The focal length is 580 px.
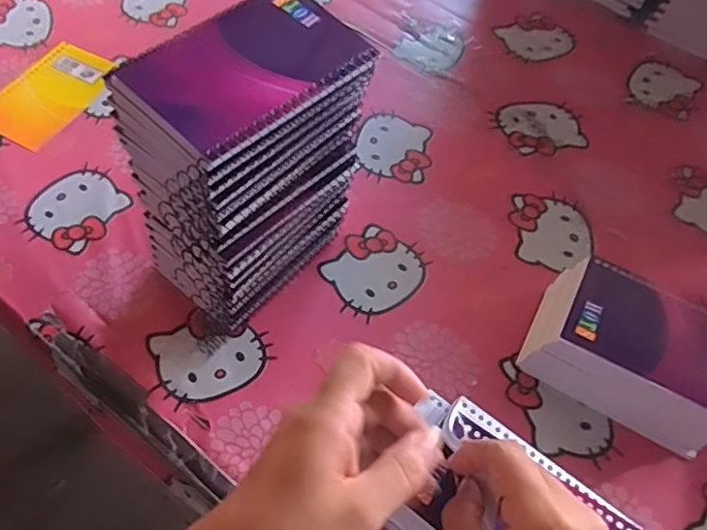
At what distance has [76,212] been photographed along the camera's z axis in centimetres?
48.1

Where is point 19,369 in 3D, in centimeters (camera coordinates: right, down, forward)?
(-74.5, 23.4, 122.4)

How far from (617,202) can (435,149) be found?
0.571 feet

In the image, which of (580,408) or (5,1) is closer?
(580,408)

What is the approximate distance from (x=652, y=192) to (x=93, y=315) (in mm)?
514

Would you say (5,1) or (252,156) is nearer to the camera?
(252,156)

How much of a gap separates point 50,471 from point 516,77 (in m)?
1.174

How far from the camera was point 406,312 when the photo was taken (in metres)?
0.473

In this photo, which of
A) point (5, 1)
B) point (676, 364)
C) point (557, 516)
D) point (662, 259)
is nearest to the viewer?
point (557, 516)

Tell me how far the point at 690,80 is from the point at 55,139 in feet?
2.159

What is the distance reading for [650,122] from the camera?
636 mm

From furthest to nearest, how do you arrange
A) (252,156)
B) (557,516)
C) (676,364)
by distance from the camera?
(676,364), (252,156), (557,516)

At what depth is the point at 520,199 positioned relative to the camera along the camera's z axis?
1.815 ft

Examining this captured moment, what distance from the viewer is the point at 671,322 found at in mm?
428

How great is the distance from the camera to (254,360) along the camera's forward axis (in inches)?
16.90

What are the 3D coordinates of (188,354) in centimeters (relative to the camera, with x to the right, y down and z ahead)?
(-12.4, 6.7, 42.2)

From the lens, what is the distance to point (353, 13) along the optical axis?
67.1 centimetres

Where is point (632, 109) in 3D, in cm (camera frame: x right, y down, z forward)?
(28.6, -16.0, 64.4)

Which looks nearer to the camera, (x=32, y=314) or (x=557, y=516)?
(x=557, y=516)

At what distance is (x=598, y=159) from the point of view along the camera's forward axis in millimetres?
598

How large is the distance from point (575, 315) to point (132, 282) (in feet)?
1.092

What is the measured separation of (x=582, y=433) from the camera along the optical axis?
43.6 centimetres

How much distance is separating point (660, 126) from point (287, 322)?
1.464 feet
